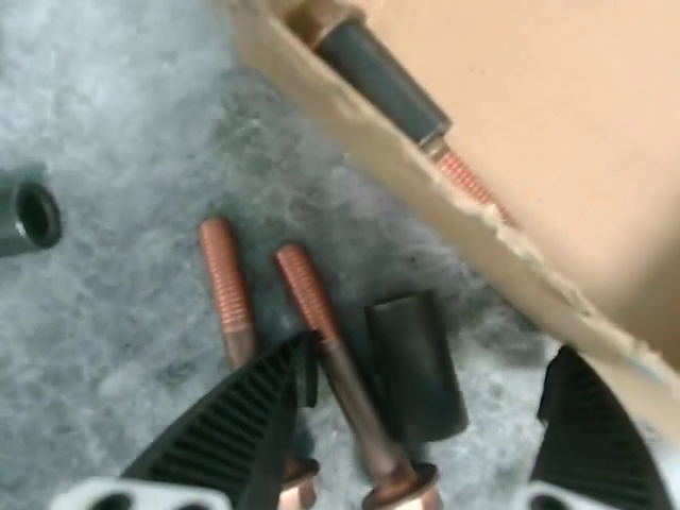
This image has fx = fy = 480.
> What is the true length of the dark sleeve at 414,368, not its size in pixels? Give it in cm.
3.6
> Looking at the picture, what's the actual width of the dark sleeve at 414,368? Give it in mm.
20
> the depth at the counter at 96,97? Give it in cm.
13.5
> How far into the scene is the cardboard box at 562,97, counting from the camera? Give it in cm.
13.6
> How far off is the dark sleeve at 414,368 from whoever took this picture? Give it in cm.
11.8
